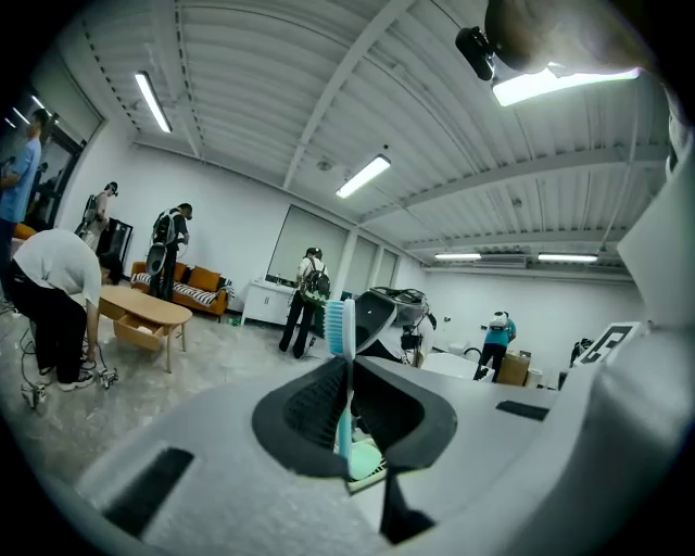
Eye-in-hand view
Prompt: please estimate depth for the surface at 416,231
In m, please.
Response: 3.80m

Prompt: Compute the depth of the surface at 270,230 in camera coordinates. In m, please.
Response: 3.17m

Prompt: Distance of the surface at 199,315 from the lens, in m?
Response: 2.10m

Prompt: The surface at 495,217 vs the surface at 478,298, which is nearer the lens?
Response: The surface at 495,217

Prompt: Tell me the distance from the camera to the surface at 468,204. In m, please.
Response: 2.19m

